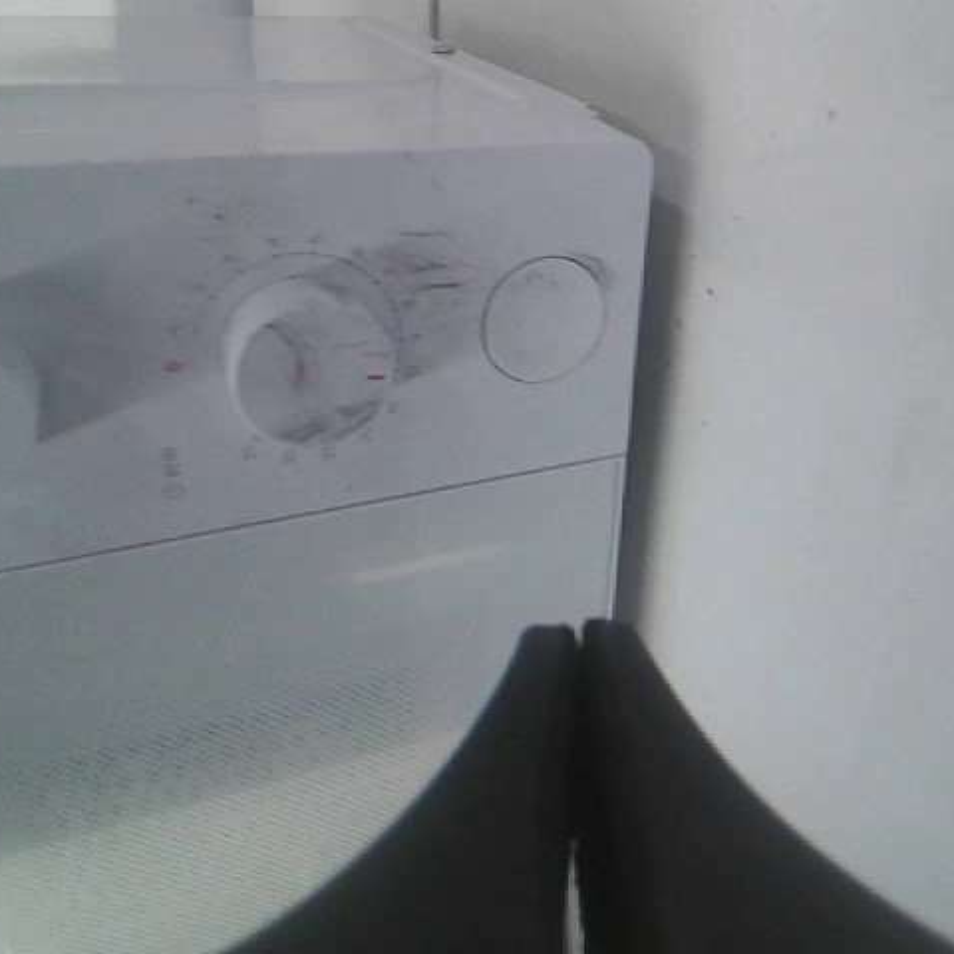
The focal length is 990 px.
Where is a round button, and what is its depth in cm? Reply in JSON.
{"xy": [545, 313], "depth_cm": 26.0}
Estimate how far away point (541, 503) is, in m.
0.288
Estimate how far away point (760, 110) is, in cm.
23.9
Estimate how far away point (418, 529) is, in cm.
27.5
